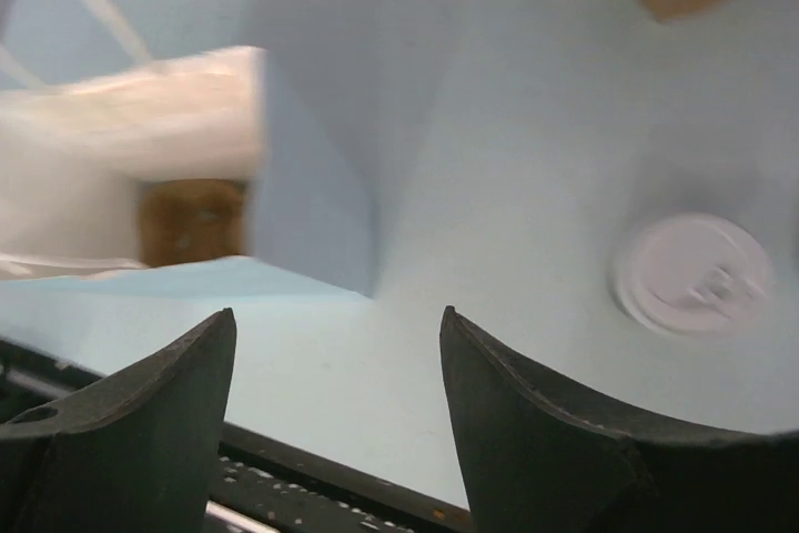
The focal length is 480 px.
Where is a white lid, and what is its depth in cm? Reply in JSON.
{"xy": [695, 267], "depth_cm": 31.2}
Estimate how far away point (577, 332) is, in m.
0.420
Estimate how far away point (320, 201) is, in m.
0.321
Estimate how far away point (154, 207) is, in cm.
45.6
